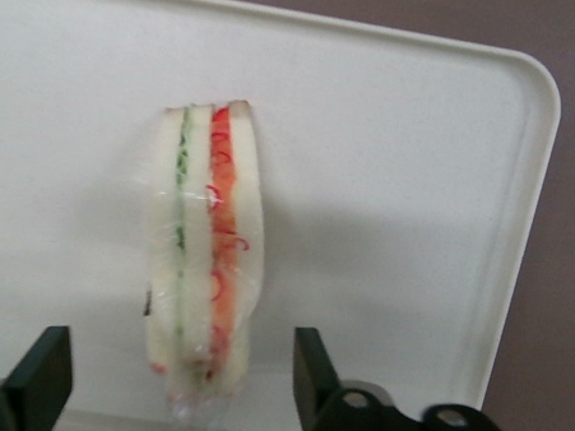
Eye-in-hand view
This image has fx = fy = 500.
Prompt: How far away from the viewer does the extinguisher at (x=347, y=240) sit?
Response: I don't see the extinguisher anywhere in the frame.

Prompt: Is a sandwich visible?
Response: Yes.

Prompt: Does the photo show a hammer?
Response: No.

